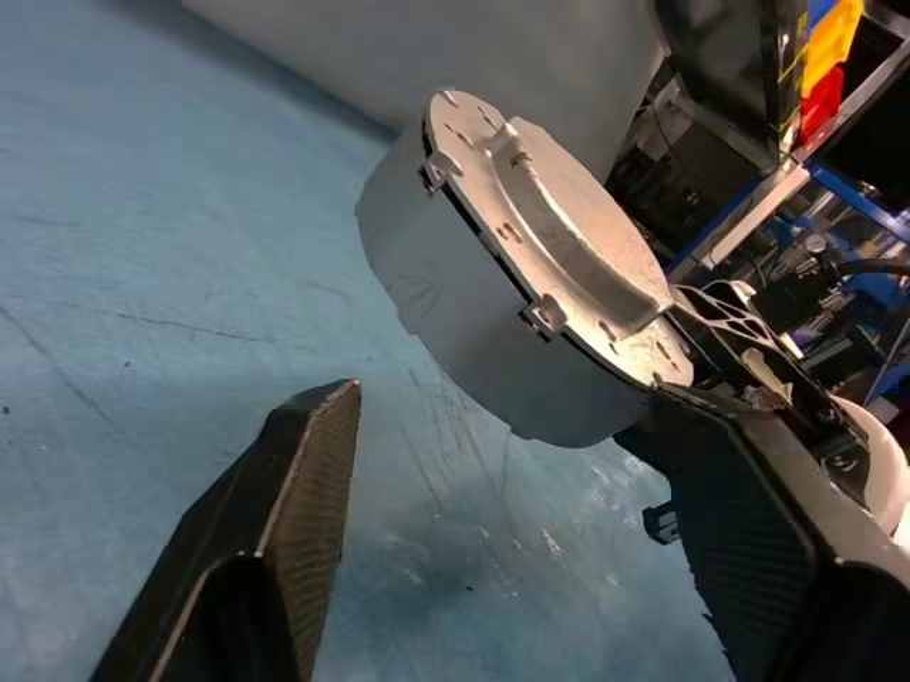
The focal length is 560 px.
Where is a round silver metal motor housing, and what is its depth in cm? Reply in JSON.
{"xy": [506, 259], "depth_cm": 9.3}
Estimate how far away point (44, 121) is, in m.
0.240
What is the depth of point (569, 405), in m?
0.104
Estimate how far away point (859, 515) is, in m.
0.064
